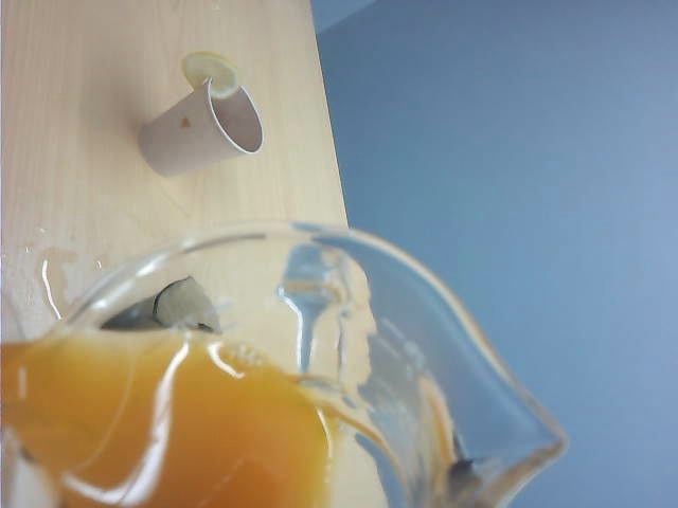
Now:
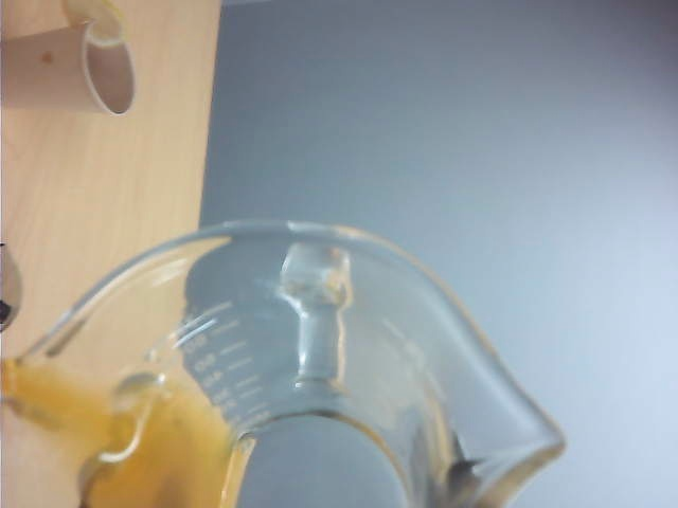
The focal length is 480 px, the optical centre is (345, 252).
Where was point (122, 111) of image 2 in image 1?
[256, 149]
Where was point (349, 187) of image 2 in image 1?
[486, 156]
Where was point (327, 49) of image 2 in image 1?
[426, 27]
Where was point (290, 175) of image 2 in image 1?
[423, 163]
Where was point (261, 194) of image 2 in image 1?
[400, 191]
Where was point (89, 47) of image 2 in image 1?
[214, 101]
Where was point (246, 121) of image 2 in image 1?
[367, 127]
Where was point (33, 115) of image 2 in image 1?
[190, 177]
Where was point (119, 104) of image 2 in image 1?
[252, 143]
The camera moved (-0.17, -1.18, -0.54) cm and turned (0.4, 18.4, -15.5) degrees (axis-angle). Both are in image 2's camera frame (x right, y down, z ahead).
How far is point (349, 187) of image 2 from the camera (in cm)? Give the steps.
Same point in image 1: (486, 156)
Lens distortion: small
With the camera's turn undone = (486, 156) rotated by (-0.4, -18.4, 15.5) degrees = (349, 183)
Parallax in y = 183 - 187 = -4 px, too small to triangulate
Depth by eye ≈ 169.7 cm
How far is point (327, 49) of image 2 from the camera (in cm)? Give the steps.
Same point in image 1: (426, 27)
Lens distortion: small
With the camera's turn undone = (426, 27) rotated by (-0.4, -18.4, 15.5) degrees = (328, 44)
Parallax in y = 44 - 49 = -5 px, too small to triangulate
Depth by eye ≈ 194.5 cm
